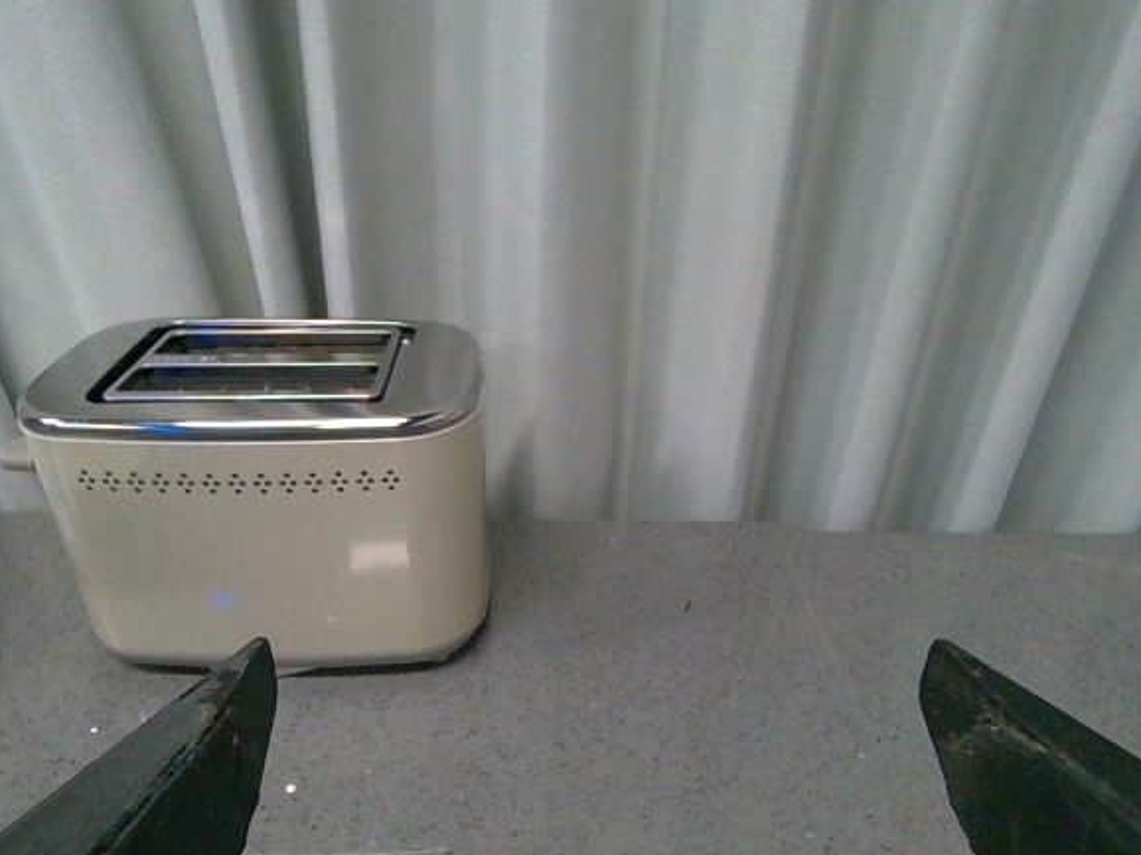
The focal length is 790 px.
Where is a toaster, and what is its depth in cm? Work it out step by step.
Position in the image: (273, 478)
Opposite edges: (46, 495), (484, 495)
Size in the image = 484 - 46 = 438 px
Physical size: about 23.7 cm
Distance = focal length * physical size / size in the image = 790 * 23.7 / 438 = 42.7 cm
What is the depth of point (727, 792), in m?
0.42
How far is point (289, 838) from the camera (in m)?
0.39
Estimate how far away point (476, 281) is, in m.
0.60
